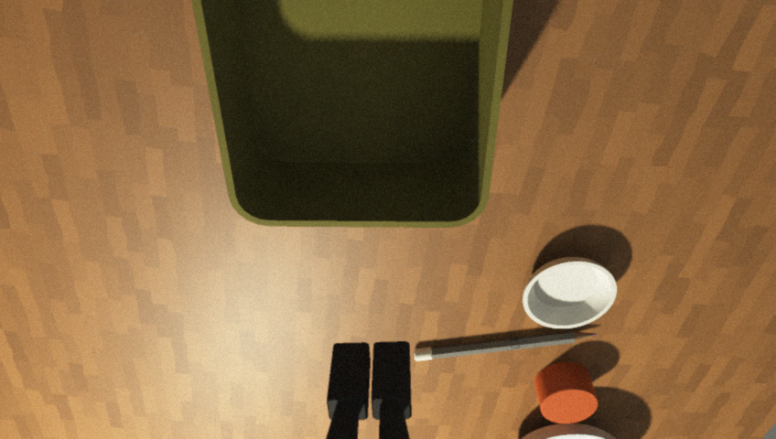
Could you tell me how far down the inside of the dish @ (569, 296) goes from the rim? Approx. 1.2 cm.
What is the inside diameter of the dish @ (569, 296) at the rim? Approx. 5.8 cm.
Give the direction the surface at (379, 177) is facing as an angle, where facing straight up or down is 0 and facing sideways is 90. Approx. 90 deg.
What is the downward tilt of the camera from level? Approx. 53 deg.
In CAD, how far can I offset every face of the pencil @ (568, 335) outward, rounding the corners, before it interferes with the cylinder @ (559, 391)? Approx. 2.8 cm.
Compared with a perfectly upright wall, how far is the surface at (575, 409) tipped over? Approx. 90 deg.
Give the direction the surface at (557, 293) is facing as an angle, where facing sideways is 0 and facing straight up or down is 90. Approx. 90 deg.
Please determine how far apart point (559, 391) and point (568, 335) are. Approx. 4.6 cm.
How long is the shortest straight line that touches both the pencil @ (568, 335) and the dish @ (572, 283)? Approx. 2.1 cm.
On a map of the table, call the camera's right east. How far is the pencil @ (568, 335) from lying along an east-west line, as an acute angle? Approx. 10 deg.
